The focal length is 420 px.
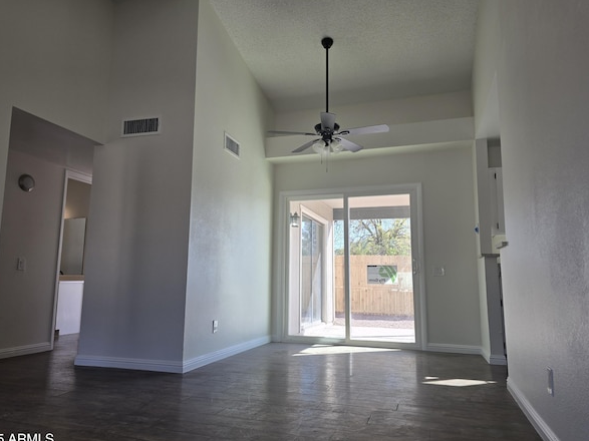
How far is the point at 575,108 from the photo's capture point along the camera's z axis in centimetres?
158

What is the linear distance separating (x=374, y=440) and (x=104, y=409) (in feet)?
5.47

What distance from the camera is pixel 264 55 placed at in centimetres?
505

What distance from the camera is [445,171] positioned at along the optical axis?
212 inches

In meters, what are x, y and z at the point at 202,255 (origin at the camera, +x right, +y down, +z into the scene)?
(-0.89, 0.34, 4.03)

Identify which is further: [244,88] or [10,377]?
[244,88]

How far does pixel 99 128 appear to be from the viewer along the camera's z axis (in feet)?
13.6

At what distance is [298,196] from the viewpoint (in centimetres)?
602

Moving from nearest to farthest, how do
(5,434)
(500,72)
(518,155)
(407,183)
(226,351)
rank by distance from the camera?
(5,434), (518,155), (500,72), (226,351), (407,183)

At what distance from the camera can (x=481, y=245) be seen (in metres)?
4.55

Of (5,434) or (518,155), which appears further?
(518,155)

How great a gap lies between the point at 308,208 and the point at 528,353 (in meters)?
3.91

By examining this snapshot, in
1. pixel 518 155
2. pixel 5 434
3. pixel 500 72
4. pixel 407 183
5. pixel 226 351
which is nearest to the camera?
pixel 5 434

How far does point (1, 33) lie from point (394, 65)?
3.96 meters

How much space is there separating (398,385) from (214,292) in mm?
1975

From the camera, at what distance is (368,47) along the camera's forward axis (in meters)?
4.74

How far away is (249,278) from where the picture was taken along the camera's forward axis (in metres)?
5.13

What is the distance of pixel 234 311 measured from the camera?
468 centimetres

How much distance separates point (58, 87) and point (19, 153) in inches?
55.8

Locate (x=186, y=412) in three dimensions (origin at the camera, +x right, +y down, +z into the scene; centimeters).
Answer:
(-67, 119, 259)

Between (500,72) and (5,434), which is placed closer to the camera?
(5,434)

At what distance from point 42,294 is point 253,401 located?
11.0ft

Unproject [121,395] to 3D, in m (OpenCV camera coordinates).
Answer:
(-1.22, 1.23, 2.94)
